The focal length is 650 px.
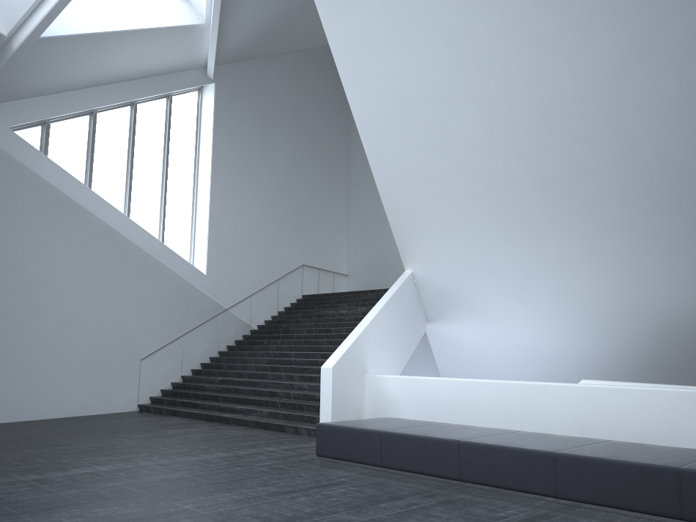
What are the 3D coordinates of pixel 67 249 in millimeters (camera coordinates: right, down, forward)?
(-6371, -266, 14708)

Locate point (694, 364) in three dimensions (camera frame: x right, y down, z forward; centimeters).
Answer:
(692, 208, 1302)

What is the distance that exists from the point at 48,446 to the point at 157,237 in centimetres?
873

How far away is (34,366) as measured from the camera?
13834 millimetres

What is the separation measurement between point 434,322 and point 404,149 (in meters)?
6.61

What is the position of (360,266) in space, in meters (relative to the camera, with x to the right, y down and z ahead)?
(0.48, 0.20, 25.98)

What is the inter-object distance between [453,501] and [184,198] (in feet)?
47.1

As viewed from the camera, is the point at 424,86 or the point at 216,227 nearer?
the point at 424,86

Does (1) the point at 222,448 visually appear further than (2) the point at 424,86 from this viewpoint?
No

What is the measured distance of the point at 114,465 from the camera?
8.56 metres

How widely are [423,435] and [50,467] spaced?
4.79 metres

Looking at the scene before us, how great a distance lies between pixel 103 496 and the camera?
6716 millimetres

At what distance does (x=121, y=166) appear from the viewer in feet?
56.0

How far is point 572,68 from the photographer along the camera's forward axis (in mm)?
9769

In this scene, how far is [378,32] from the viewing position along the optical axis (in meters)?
11.7

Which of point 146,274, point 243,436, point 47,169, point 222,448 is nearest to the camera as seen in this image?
point 222,448

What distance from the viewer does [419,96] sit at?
1224 centimetres

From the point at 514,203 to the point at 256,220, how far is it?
1043 centimetres

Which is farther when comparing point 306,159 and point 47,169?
point 306,159

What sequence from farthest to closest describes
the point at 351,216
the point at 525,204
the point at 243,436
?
the point at 351,216 > the point at 525,204 > the point at 243,436

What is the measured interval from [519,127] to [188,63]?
34.9ft

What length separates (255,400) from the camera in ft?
46.5

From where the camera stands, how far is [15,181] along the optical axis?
538 inches
